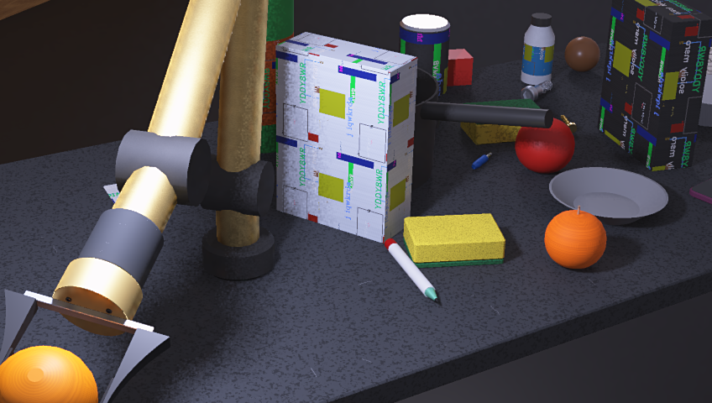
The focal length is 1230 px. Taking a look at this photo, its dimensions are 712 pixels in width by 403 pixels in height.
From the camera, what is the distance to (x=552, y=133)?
1.555m

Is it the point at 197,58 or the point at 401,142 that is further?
the point at 401,142

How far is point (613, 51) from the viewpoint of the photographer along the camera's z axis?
167.0 cm

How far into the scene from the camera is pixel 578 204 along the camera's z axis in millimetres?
1506

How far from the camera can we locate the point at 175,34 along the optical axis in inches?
181.94

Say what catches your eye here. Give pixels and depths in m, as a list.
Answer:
- bottle (538,50): 1.865 m
- sponge (453,240): 1.355 m

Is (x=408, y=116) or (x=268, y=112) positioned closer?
(x=408, y=116)

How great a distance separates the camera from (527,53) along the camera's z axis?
6.153ft

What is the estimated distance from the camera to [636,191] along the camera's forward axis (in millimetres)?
1528

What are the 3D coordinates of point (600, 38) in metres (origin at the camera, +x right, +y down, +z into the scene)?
(0.934, -0.623, 4.702)

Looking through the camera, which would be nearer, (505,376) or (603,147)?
(603,147)

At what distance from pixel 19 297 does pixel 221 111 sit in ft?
1.229

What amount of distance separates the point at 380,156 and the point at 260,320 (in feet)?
0.784

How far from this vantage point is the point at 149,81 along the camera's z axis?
164.13 inches

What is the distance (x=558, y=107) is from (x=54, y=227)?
0.766m

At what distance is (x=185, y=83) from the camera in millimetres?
1091

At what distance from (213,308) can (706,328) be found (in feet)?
5.987

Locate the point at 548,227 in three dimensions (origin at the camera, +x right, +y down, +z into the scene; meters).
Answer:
(0.213, 0.028, 1.359)
